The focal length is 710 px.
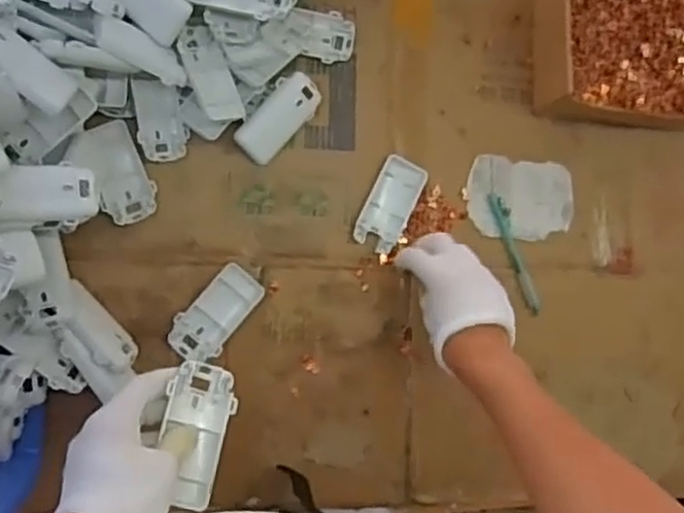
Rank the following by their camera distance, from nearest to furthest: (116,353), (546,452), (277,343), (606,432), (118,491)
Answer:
(118,491) → (546,452) → (116,353) → (277,343) → (606,432)

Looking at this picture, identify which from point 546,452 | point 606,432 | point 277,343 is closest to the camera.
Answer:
point 546,452

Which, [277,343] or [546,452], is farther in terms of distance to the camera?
[277,343]

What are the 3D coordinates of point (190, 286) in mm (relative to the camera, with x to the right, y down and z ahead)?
(-144, 27, 664)

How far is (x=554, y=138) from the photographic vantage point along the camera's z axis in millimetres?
756

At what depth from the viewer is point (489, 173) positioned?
2.425 ft

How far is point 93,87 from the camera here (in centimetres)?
59.6

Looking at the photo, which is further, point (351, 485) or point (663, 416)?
point (663, 416)

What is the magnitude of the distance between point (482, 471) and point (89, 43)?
538 millimetres

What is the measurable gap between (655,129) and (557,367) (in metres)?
0.268

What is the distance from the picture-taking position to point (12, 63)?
52.4 centimetres

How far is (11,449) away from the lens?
0.585m

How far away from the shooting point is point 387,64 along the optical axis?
709 millimetres

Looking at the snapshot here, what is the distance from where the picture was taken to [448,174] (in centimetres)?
72.0

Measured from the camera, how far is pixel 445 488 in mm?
717

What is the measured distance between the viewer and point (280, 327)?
0.683m

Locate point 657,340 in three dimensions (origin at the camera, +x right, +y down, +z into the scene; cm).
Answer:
(32.4, 8.4, 77.7)

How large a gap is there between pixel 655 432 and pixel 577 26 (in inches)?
16.73

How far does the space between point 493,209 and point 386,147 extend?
0.127m

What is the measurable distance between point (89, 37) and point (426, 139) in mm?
337

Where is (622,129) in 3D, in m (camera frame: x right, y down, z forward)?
(0.290, -0.135, 0.760)

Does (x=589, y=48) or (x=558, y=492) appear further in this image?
(x=589, y=48)

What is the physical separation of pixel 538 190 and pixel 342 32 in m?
0.259
